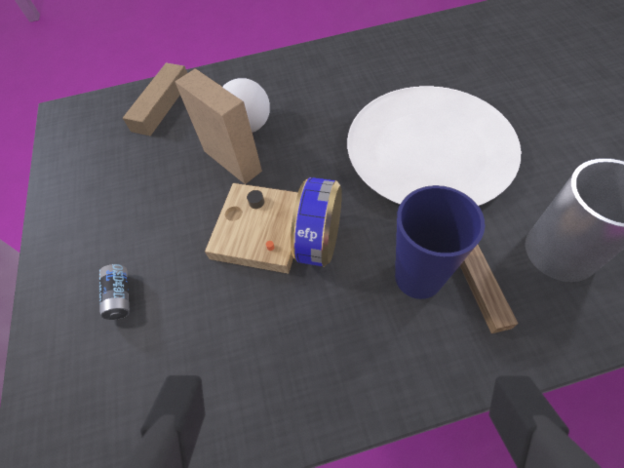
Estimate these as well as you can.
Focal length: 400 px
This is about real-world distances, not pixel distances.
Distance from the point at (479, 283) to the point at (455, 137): 20.3 centimeters
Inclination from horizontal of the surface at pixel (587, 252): 90°
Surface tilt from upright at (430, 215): 6°
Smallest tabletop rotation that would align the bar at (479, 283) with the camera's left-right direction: 78°
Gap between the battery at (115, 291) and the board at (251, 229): 8.4 centimeters
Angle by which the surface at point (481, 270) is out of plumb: 90°
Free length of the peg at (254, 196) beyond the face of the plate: 1.1 centimeters
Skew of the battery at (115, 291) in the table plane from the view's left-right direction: 73°
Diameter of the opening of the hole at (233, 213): 2.0 centimeters
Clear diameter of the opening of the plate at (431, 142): 19.8 centimeters
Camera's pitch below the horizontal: 58°
